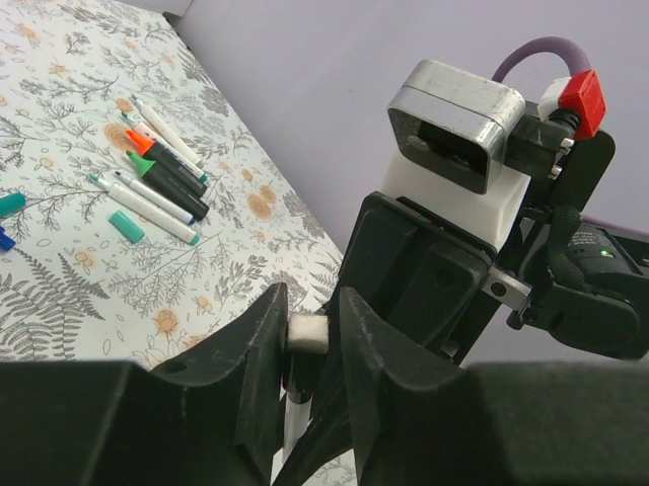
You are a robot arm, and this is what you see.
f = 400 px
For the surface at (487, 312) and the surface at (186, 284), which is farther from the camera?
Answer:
surface at (186, 284)
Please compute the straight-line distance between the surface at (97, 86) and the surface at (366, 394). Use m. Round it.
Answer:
0.48
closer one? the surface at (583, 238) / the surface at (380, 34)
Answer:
surface at (583, 238)
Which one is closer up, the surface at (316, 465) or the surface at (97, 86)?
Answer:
surface at (316, 465)
